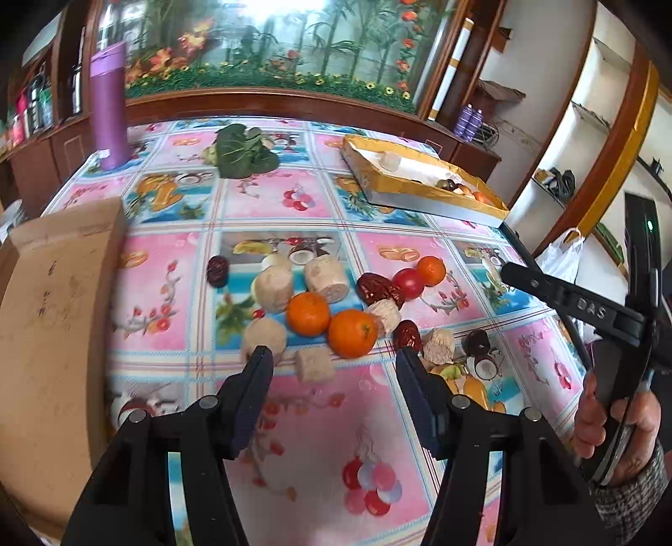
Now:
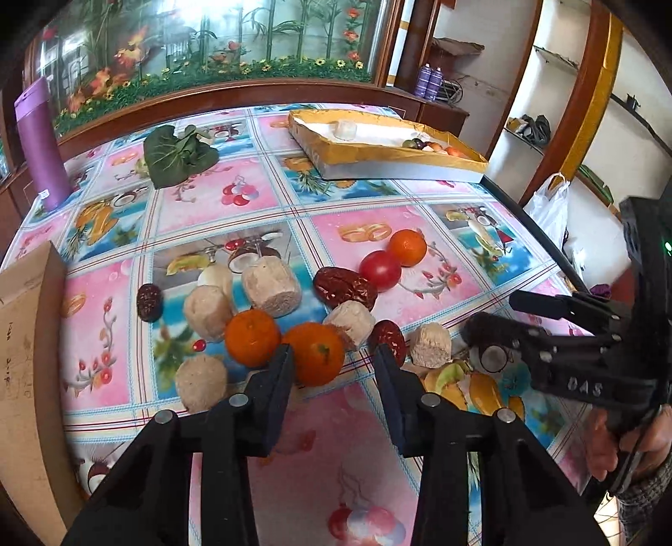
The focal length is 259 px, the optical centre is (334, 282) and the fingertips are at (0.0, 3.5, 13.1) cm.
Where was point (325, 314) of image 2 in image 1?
[363, 308]
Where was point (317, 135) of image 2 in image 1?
[370, 163]
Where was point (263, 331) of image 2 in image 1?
[320, 309]
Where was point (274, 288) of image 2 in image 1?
[333, 279]
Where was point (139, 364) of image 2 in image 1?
[200, 320]
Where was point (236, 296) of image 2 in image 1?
[295, 281]
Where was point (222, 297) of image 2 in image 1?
[290, 278]
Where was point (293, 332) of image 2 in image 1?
[341, 315]
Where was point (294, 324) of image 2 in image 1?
[341, 310]
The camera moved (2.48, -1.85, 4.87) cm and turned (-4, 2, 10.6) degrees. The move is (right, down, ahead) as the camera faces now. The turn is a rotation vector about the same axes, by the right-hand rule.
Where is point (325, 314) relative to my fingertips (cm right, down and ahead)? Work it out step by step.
In image 1: (363, 308)
Lens distortion: small
Corrected for the turn = (363, 308) rotated by (4, -2, -10.6) degrees = (356, 285)
Parallax in x = 356 - 325 = 31 px
Pixels from centre = 356 - 334 = 22 px
Depth = (focal length * move right - pixels from centre * move ahead) / parallax = (259 * 2.48 - 22 * 4.87) / 31 = (642.32 - 107.14) / 31 = 535.18 / 31 = 17.3 cm
Right of the camera = (x - centre x) * depth / focal length = (325 - 334) * 17.3 / 259 = -0.6 cm
Down from the camera = (y - centre y) * depth / focal length = (314 - 282) * 17.3 / 259 = 2.1 cm
From the fingertips = (right, down, depth) - fingertips = (-0.6, 2.1, 17.3) - (0.0, 3.5, 13.1) = (-0.6, -1.4, 4.2) cm
Would closing now pinch that exact spot? no
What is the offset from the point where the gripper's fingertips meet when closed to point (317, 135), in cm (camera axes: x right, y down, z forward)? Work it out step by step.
In image 1: (370, 163)
Lens distortion: too large to triangulate
Estimated depth ≈ 25.6 cm
Right of the camera ≈ -1.9 cm
Down from the camera ≈ -16.6 cm
From the fingertips = (right, down, depth) - fingertips = (-1.9, -16.6, 25.6) - (0.0, 3.5, 13.1) = (-1.9, -20.1, 12.5) cm
Would closing now pinch that exact spot? no
